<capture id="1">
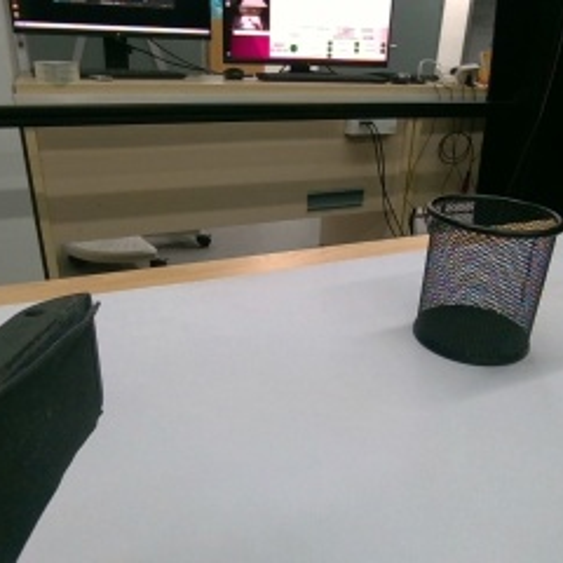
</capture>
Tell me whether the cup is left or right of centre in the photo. right
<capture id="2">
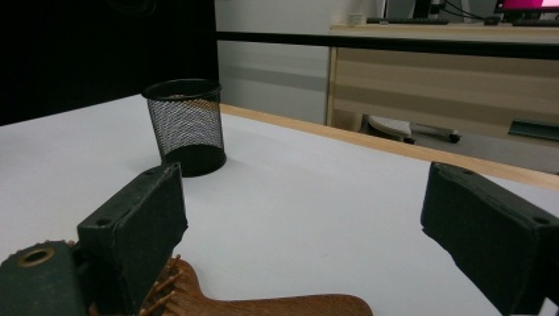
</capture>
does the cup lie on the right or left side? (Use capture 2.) left
